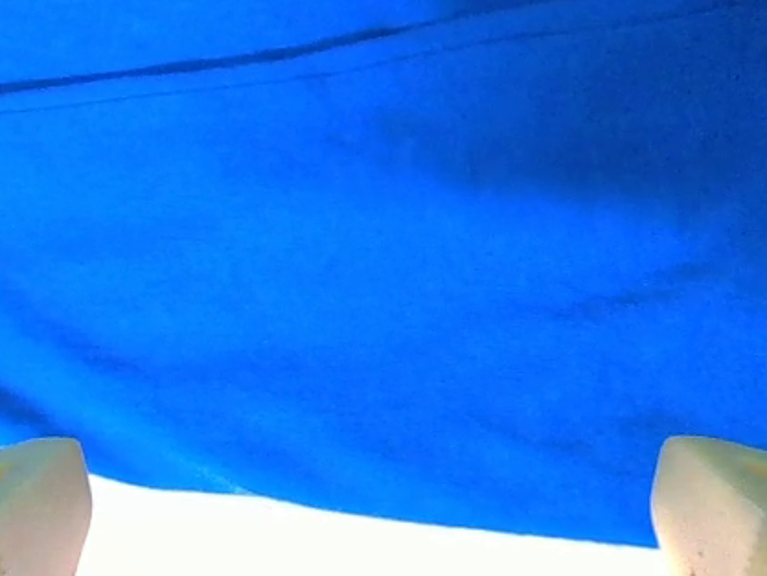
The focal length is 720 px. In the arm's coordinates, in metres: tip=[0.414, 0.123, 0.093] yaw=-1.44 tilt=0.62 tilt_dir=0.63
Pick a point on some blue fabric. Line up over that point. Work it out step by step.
Blue fabric: pixel (403, 138)
Spot straight below the gripper: (477, 383)
Error right in the image ≈ -0.016 m
Error up in the image ≈ 0.057 m
Image right, in the arm's axes = (cos(yaw), sin(yaw)) = (cos(-1.44), sin(-1.44)) = (0.130, -0.991)
Image up, in the arm's axes = (-sin(yaw), cos(yaw)) = (0.991, 0.130)
Move = error right × image right + error up × image up = -0.016 × (0.130, -0.991) + 0.057 × (0.991, 0.130) = (0.054, 0.023) m
Target = tip + move = (0.414, 0.123) + (0.054, 0.023) = (0.468, 0.146) m
Length of the move = √(0.054² + 0.023²) = 0.059 m
Lined up before moving (within 0.02 m)? 0.059 ≥ 0.02, so no
